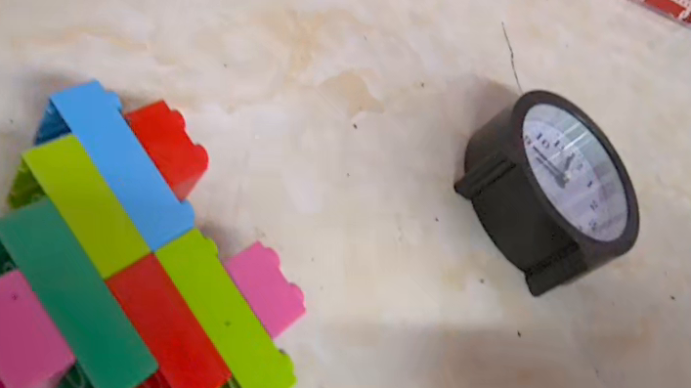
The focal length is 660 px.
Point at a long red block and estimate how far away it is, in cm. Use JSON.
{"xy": [159, 127], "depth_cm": 25.1}
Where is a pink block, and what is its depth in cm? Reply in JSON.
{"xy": [3, 338], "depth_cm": 18.8}
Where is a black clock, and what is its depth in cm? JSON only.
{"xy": [543, 184], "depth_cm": 38.1}
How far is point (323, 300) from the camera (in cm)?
29.5
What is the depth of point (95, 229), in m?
0.218
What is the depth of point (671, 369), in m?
0.417
